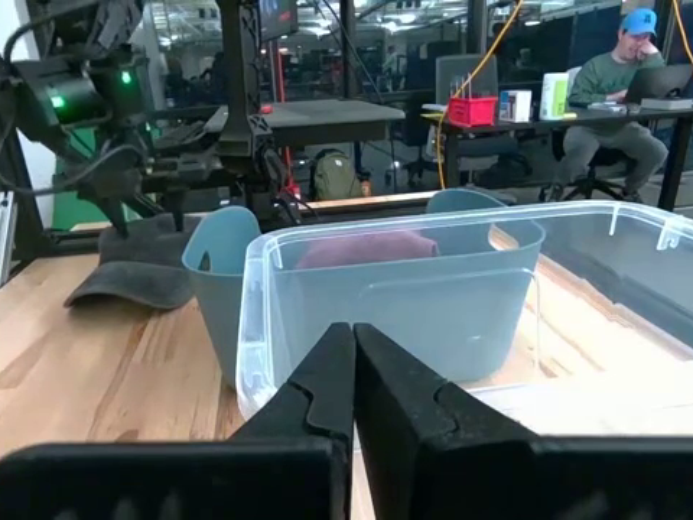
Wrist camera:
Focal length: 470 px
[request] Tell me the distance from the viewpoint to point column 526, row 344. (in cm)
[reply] About 42.2 cm.
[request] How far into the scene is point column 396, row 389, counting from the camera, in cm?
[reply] About 7.3 cm.
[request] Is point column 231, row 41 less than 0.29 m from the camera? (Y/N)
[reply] N.
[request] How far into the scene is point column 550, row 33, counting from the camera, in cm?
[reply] About 348.3 cm.
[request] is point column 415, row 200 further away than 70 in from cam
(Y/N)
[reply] N.
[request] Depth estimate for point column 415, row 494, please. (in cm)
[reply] About 6.3 cm.
